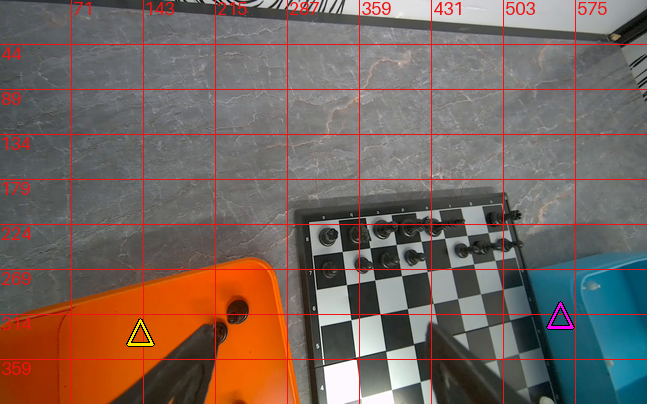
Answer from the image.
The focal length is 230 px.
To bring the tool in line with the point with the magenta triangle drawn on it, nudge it right.
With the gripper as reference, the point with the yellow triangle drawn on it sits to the left.
